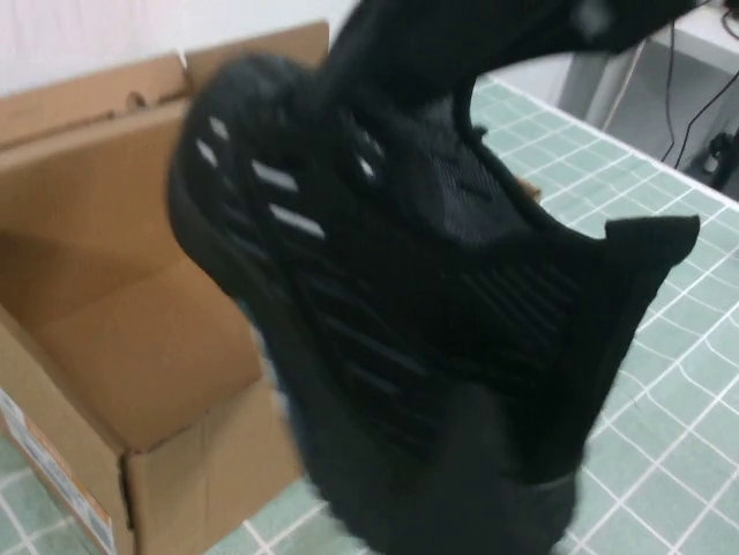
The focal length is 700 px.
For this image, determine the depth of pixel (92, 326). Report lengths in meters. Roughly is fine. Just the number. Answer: 0.48
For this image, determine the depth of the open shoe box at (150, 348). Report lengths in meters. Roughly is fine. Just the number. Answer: 0.47
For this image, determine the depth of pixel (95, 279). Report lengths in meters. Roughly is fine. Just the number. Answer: 0.49
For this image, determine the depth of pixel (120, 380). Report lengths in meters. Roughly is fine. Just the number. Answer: 0.45
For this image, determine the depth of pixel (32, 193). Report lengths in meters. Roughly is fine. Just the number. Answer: 0.42
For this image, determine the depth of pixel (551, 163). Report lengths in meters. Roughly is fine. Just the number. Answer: 0.75
